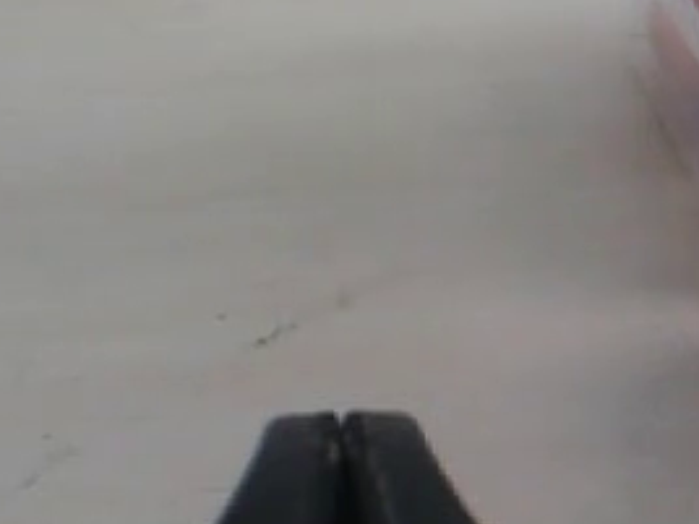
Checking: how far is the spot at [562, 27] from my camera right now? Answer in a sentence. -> The scene depth at the spot at [562, 27] is 51 centimetres.
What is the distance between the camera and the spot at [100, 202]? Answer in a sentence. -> The camera sees the spot at [100, 202] at a depth of 43 centimetres.
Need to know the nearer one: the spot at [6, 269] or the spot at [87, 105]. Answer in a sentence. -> Looking at the spot at [6, 269] and the spot at [87, 105], the camera sits closer to the spot at [6, 269].
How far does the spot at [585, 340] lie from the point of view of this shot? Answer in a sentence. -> The depth of the spot at [585, 340] is 37 centimetres.
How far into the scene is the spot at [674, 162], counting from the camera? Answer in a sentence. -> From the lens, the spot at [674, 162] is about 43 centimetres away.
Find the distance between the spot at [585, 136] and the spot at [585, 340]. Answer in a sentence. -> The direct distance between the spot at [585, 136] and the spot at [585, 340] works out to 10 centimetres.
